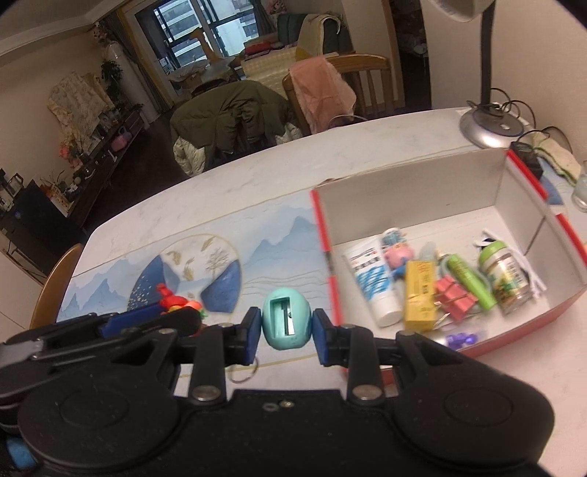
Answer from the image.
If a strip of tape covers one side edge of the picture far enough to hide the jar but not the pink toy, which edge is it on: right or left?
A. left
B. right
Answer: B
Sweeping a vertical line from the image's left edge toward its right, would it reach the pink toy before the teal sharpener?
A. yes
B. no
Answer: B
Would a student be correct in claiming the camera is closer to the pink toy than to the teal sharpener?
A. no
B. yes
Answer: A
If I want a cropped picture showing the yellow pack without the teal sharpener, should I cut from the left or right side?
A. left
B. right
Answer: A
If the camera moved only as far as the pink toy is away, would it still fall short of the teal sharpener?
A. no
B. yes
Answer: A
